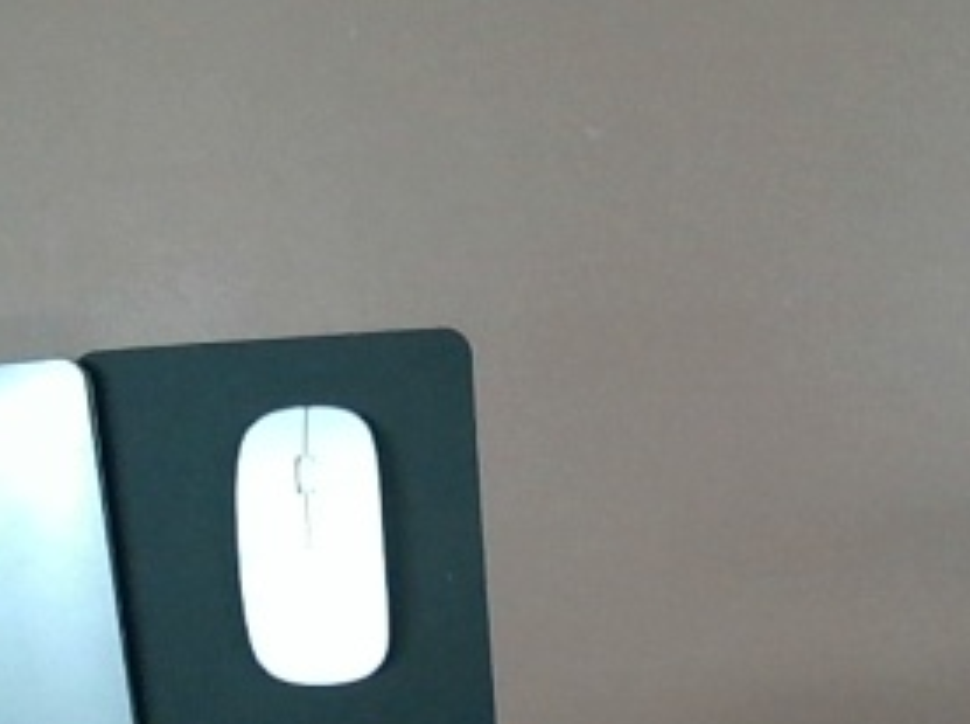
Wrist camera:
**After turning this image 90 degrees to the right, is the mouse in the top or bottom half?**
top

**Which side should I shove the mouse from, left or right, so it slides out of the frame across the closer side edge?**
right

